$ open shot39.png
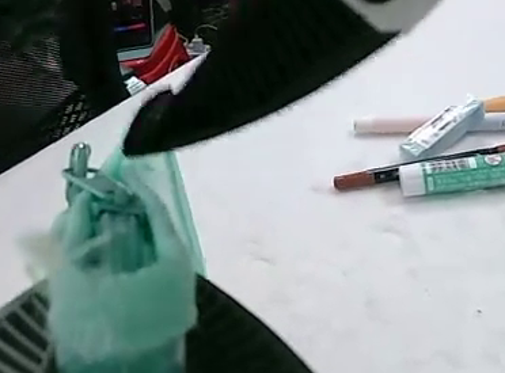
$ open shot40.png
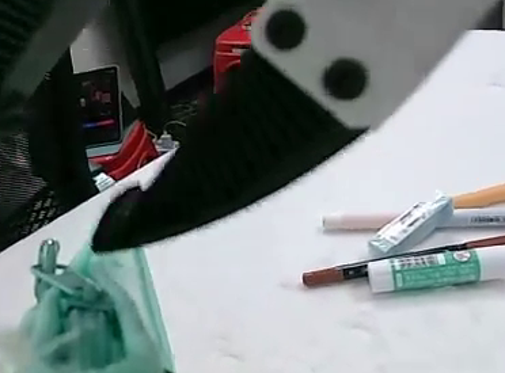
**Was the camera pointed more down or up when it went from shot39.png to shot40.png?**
Up

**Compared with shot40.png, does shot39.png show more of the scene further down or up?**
Down

